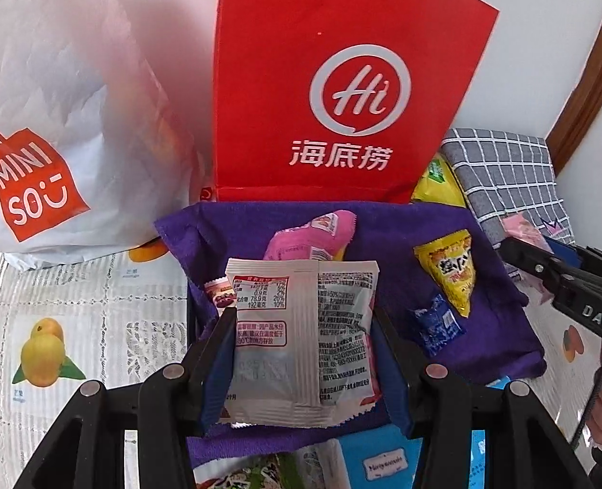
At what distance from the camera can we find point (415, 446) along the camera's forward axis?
0.14 metres

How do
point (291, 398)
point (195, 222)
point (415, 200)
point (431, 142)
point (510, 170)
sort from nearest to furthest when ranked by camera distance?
point (291, 398) < point (195, 222) < point (431, 142) < point (415, 200) < point (510, 170)

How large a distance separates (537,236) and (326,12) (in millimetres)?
216

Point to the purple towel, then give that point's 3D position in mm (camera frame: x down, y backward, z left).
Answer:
(491, 338), at (103, -259, -206)

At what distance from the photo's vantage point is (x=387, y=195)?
1.013 feet

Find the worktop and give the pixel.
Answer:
[70, 300]

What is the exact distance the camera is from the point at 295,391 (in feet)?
0.31

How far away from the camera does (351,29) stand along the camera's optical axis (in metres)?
0.16

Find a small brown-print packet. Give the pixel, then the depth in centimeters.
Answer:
(221, 293), 22.7 centimeters

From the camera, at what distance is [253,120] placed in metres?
0.21

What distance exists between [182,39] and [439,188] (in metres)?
0.34

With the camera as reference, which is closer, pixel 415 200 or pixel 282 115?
pixel 282 115

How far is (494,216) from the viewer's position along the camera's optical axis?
320 millimetres

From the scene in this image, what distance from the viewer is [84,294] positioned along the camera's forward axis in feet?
0.70

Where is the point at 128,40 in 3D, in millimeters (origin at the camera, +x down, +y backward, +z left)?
(-146, -147, 125)

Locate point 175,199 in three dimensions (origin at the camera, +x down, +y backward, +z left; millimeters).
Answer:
(-40, -249, 114)

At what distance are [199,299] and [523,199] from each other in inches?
19.27

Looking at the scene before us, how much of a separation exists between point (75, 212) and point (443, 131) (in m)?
0.34

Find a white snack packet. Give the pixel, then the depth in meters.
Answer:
(304,338), 0.101 meters

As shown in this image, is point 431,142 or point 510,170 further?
point 510,170

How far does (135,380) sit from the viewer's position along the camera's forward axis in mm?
183
